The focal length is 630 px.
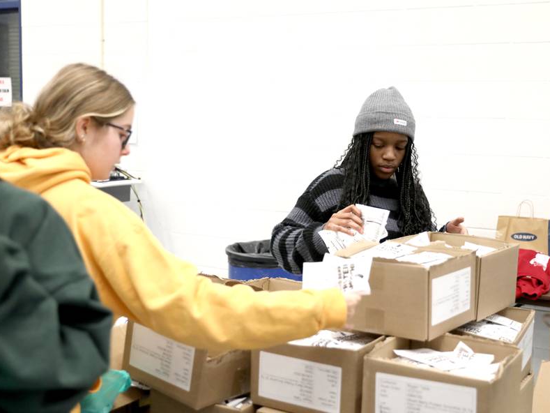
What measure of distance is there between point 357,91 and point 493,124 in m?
0.78

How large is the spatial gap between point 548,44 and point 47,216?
3.11m

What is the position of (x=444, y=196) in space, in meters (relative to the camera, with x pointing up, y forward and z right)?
(0.06, 3.55, 0.95)

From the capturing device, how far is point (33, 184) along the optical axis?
1.16m

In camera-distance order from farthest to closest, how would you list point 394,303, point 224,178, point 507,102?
point 224,178 → point 507,102 → point 394,303

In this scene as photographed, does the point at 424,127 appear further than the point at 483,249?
Yes

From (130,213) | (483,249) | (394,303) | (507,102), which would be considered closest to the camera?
(130,213)

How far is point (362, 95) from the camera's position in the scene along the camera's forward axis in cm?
367

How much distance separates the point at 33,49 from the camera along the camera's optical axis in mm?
4630

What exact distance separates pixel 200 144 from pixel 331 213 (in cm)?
210

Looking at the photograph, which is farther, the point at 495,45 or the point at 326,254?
the point at 495,45

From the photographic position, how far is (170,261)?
116cm

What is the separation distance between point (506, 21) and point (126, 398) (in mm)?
2764

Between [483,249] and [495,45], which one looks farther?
[495,45]

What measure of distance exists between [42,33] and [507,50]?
319cm

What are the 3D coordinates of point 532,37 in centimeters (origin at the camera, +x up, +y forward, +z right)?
(88, 329, 134)

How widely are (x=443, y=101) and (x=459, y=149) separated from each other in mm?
279

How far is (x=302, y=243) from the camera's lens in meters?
2.06

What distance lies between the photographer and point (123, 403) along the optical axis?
1574 mm

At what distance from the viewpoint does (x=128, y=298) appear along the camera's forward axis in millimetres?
1143

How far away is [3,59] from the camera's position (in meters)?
5.01

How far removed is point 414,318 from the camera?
1.40 meters

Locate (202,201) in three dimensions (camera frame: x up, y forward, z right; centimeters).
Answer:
(3, 416, -48)
